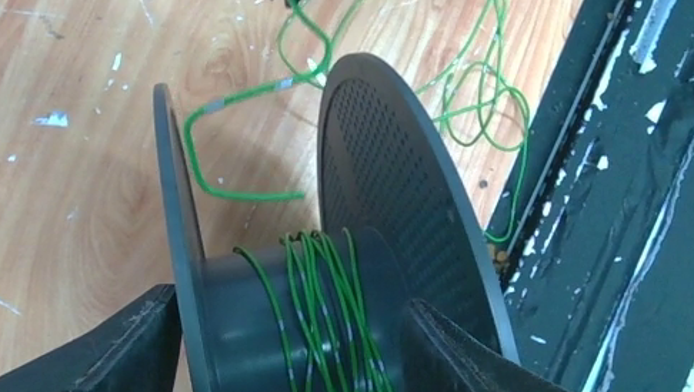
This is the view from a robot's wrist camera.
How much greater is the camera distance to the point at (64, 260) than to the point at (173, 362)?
Around 154 mm
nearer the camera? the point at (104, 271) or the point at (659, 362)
The point at (104, 271)
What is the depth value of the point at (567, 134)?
Around 357 mm
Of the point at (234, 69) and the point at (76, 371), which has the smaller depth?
The point at (76, 371)
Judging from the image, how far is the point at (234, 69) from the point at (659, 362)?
Around 283 mm
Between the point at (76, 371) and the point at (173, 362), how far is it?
Around 53 mm
